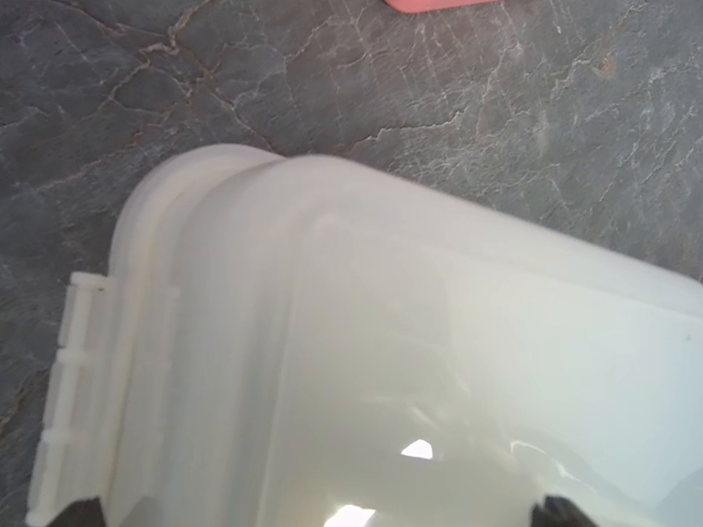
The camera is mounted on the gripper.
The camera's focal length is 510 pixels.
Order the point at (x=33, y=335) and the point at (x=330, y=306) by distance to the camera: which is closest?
the point at (x=330, y=306)
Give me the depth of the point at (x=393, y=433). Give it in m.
0.091 m
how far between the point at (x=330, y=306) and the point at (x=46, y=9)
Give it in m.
0.149 m
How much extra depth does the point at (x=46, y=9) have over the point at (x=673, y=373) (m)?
0.026 m
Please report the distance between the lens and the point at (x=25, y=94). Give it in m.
0.155 m
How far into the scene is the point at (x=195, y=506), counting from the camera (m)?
0.078 m
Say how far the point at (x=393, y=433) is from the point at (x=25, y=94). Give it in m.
0.153 m
